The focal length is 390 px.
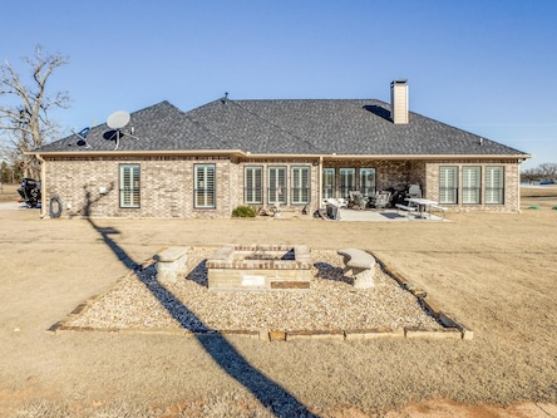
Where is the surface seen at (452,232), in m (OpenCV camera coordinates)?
(5.49, 0.73, 13.23)

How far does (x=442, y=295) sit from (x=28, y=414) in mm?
5540

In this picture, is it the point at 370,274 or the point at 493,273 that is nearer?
the point at 370,274

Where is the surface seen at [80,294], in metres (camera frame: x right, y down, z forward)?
(-3.08, 1.32, 5.95)

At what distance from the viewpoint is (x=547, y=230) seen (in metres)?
14.0

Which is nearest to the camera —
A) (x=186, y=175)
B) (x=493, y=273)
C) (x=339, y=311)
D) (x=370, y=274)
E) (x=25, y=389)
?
(x=25, y=389)

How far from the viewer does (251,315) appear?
17.3 ft

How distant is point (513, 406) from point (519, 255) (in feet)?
23.8

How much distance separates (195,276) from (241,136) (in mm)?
12624

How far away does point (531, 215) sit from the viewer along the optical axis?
18.9 meters

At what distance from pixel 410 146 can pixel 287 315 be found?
16547 mm

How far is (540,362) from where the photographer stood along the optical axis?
4.19m

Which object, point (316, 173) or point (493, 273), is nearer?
point (493, 273)

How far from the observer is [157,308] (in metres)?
5.46

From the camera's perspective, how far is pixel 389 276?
7.43m

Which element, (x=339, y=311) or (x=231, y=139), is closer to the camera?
(x=339, y=311)

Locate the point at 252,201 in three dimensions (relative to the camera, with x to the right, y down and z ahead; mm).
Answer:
(-1219, -372, 18114)

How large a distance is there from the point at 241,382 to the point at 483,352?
8.42ft

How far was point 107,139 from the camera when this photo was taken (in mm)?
16432

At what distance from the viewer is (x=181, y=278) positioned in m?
7.07

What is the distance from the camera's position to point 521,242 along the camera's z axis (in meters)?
11.4

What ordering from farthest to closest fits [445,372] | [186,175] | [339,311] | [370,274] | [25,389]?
[186,175]
[370,274]
[339,311]
[445,372]
[25,389]

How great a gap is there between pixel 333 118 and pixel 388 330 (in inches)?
748
